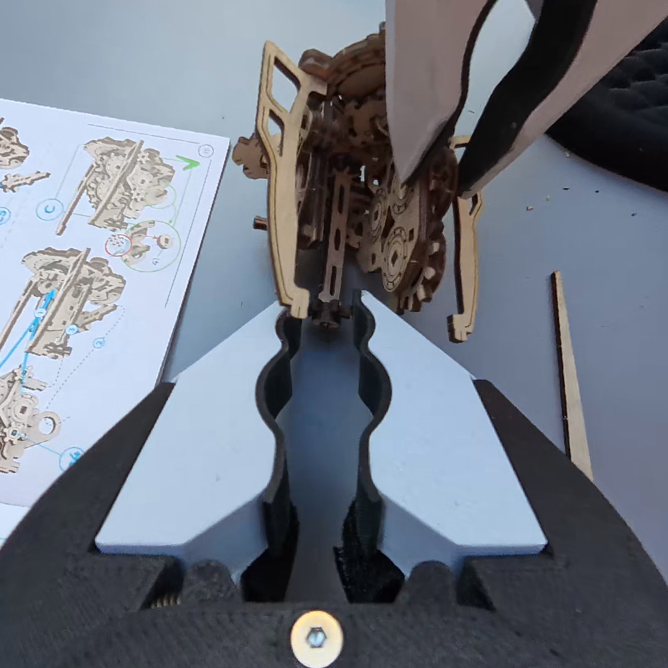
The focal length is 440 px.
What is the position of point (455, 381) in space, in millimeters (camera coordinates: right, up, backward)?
(26, -10, -95)

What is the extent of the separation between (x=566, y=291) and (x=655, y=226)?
2.21 inches

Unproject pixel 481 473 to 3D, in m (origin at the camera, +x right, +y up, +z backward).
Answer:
(0.025, -0.024, -0.074)

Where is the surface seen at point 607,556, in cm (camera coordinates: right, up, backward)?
(3.9, -3.2, -6.2)

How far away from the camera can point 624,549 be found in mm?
63

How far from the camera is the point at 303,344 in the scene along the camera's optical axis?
160mm

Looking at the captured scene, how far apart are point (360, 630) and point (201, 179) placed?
17.2cm

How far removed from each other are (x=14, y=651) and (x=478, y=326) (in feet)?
0.51

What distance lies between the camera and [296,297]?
113 mm

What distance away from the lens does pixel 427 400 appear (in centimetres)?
9.0

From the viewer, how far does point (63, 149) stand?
0.587ft

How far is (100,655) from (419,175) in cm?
11.3

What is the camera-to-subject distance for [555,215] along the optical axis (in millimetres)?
188

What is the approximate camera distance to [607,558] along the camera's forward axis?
62mm

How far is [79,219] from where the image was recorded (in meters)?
0.17

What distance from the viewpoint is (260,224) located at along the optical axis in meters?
0.15
